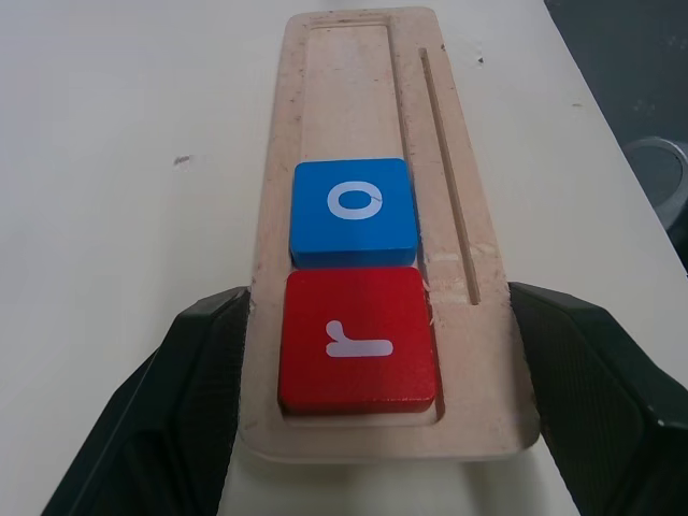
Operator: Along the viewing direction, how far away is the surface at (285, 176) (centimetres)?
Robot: 12.4 centimeters from the camera.
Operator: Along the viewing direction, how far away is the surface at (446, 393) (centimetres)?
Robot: 8.6 centimeters from the camera.
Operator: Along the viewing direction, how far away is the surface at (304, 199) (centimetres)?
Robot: 11.1 centimeters from the camera.
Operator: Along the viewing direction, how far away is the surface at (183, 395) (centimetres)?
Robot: 6.4 centimeters from the camera.
